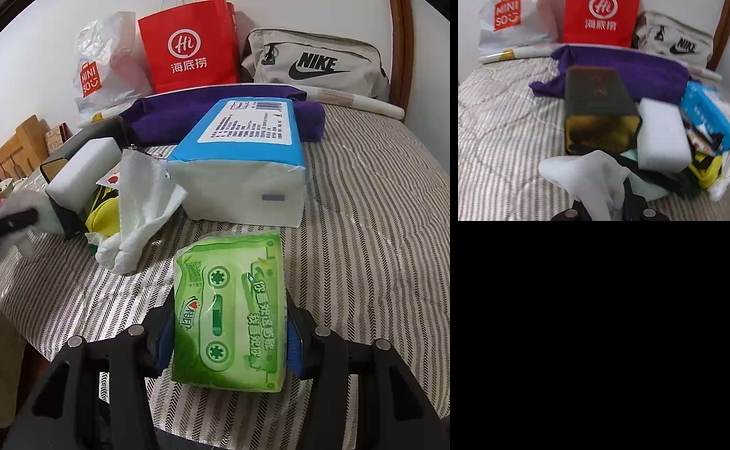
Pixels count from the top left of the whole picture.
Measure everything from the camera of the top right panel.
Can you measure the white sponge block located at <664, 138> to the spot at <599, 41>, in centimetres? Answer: My estimate is 43.8 cm.
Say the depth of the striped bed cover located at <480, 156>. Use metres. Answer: I'd say 0.169 m.
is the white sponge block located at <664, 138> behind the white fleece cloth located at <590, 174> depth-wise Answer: Yes
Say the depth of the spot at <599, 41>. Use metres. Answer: About 0.498 m from the camera.
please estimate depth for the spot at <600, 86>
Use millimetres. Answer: 194 mm, roughly.
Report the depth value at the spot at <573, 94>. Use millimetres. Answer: Somewhere near 177 mm.
